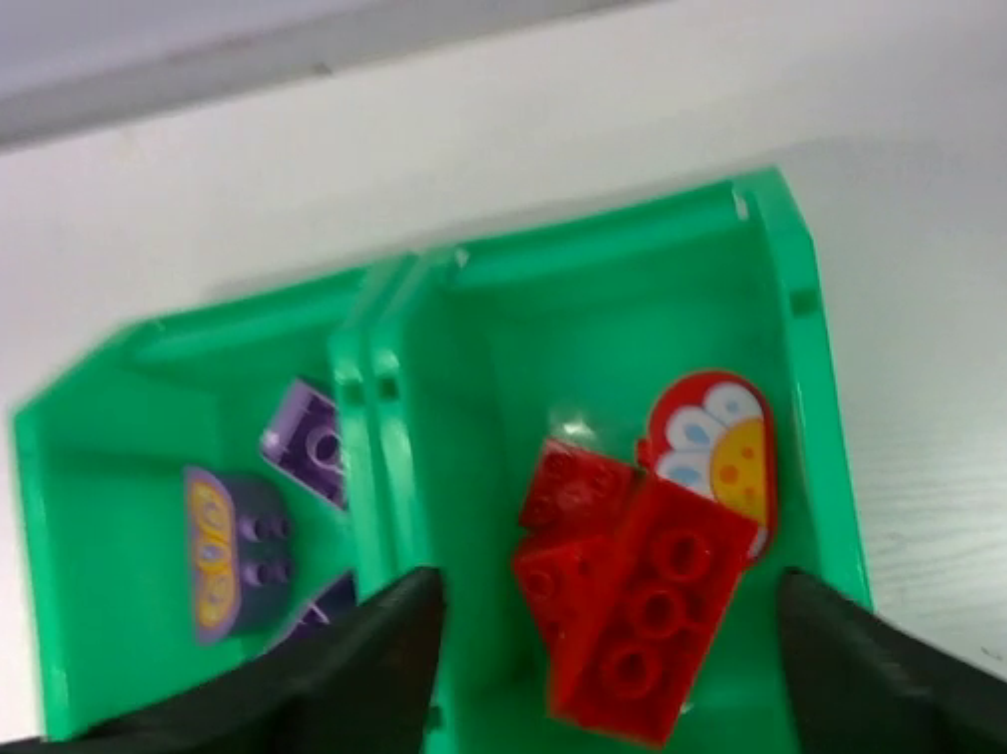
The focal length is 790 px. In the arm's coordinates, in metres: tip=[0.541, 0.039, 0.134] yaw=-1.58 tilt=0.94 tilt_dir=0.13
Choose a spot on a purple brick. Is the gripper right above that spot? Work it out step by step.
Purple brick: at (240, 523)
Spot straight below the gripper: (657, 569)
Error right in the picture ≈ -0.150 m
Error up in the picture ≈ 0.015 m
Picture right, in the arm's axes = (cos(yaw), sin(yaw)) = (cos(-1.58), sin(-1.58)) = (-0.009, -1.000)
Picture up, in the arm's axes = (-sin(yaw), cos(yaw)) = (1.000, -0.009)
Move = error right × picture right + error up × picture up = -0.150 × (-0.009, -1.000) + 0.015 × (1.000, -0.009) = (0.016, 0.150) m
Goal = tip + move = (0.541, 0.039) + (0.016, 0.150) = (0.557, 0.189) m
Length of the move = √(0.016² + 0.150²) = 0.151 m
Lined up (within 0.02 m)? 0.151 ≥ 0.02, so no
